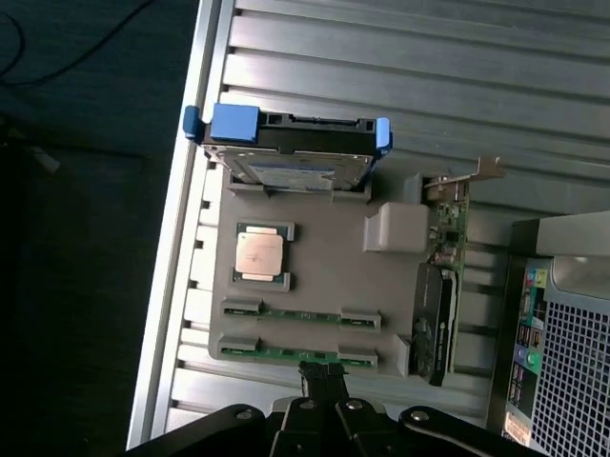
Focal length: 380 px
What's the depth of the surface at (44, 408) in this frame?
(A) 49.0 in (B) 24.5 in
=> A
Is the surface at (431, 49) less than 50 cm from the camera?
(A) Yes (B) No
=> A
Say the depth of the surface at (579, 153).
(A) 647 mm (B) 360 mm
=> B
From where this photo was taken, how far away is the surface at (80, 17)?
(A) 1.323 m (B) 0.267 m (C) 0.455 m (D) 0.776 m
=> A
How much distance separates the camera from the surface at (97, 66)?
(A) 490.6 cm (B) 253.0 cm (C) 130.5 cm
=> C
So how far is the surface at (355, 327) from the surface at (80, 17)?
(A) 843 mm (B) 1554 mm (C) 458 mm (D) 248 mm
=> B
